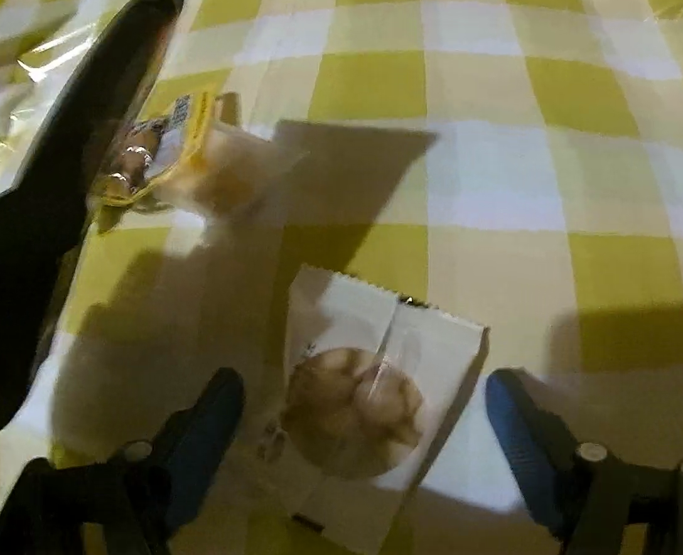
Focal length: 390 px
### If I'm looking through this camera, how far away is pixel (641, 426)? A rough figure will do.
99 mm

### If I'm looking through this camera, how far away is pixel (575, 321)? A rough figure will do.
118 mm

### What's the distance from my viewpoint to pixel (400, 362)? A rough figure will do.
112 mm

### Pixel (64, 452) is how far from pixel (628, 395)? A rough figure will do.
234 mm

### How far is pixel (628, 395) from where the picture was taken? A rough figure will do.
105 mm

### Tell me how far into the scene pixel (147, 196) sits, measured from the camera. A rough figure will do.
172 mm

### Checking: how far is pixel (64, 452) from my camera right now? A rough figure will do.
131 mm

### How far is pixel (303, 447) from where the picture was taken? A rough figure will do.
112 mm

